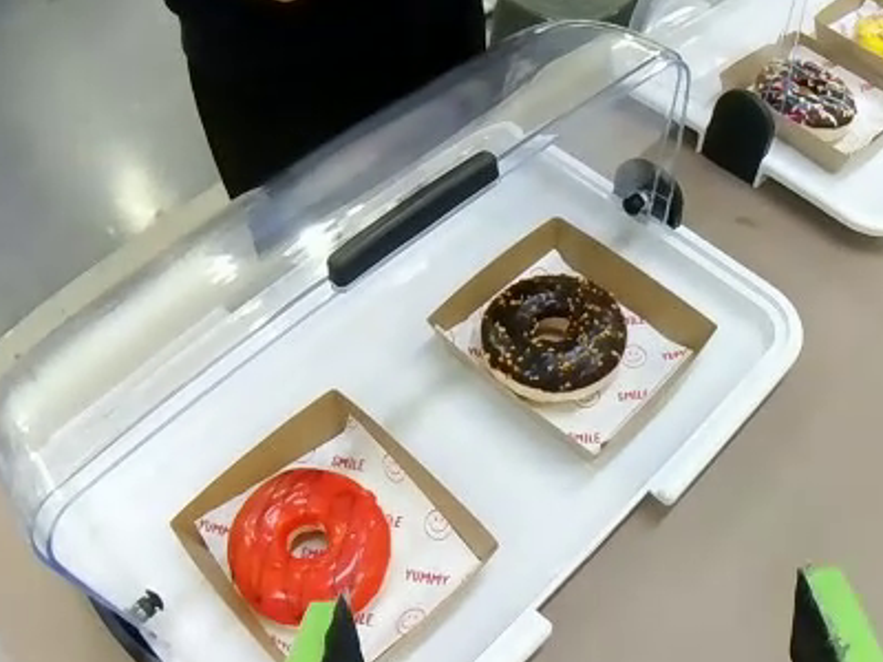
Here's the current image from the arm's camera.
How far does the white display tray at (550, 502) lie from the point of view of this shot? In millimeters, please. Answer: 469 millimeters
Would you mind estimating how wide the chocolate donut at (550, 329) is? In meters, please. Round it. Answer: 0.09 meters
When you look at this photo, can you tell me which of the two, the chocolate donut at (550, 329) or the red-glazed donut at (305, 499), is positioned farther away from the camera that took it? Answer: The chocolate donut
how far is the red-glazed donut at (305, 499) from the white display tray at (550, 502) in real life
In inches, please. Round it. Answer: 6 inches
